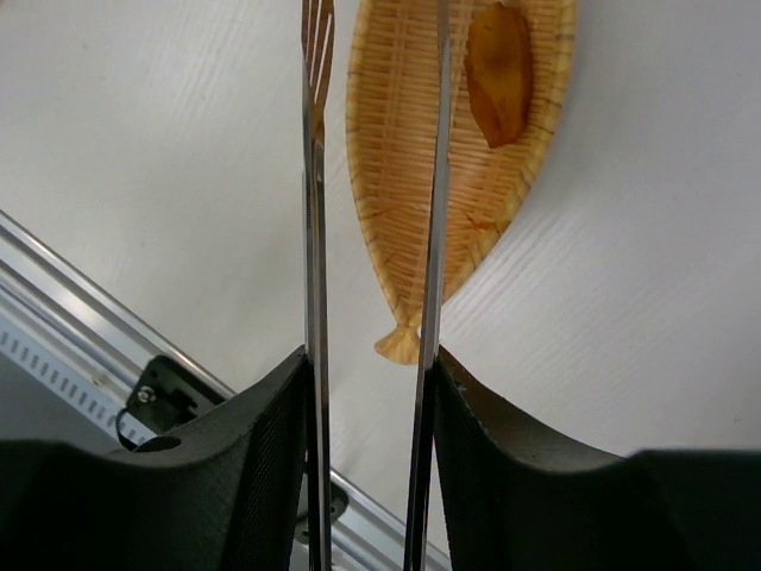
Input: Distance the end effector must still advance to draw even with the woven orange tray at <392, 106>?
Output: The woven orange tray at <392, 106> is 158 millimetres ahead.
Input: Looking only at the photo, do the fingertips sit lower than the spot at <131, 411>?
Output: No.
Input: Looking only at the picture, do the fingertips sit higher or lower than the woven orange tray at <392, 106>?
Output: The fingertips are lower in the picture.
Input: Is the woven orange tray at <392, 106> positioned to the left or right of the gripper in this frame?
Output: Right.
